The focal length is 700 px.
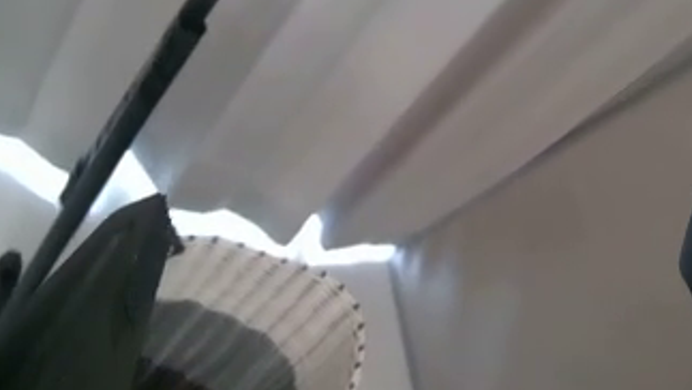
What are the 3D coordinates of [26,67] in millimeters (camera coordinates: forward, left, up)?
(1154, 516, 206)

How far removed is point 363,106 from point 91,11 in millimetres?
493

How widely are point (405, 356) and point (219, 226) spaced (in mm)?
535

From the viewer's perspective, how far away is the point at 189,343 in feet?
3.319

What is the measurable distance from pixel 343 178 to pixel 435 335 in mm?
427

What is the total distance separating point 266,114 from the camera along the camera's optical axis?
51.86 inches

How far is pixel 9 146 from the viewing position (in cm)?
124.5

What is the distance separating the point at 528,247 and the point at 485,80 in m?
0.388

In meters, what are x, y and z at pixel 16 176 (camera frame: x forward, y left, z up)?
(1.225, 0.569, 0.031)

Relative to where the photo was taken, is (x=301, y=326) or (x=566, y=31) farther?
(x=566, y=31)

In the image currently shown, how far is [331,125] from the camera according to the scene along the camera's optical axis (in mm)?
1351

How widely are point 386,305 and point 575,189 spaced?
52.0 centimetres

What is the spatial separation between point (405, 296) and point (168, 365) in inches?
30.40

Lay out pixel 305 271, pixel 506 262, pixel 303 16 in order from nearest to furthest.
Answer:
pixel 305 271, pixel 303 16, pixel 506 262

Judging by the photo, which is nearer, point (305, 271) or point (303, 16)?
point (305, 271)

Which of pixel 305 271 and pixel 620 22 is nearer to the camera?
pixel 305 271

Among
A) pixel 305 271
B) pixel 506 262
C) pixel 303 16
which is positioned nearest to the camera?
pixel 305 271

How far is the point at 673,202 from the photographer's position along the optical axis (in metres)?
1.260

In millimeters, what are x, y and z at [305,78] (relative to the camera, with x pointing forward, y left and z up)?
(1261, 70, 209)

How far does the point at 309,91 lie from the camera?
1.284m

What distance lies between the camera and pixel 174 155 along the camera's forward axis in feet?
4.485

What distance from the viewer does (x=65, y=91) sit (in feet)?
3.908

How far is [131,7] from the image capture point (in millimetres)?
1086
